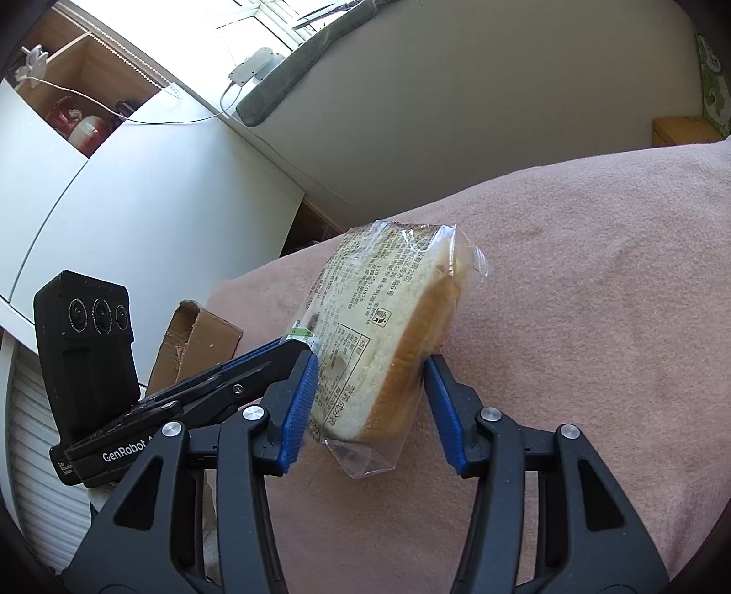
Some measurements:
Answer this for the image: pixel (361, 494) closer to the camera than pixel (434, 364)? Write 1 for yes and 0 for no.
0
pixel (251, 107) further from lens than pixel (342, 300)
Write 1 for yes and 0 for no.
1
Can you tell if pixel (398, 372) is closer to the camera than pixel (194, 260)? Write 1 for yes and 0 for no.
1
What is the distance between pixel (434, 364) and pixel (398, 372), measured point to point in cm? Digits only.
1.5
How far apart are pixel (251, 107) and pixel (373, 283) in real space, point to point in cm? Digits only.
64.3
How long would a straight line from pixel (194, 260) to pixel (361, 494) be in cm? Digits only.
52.2
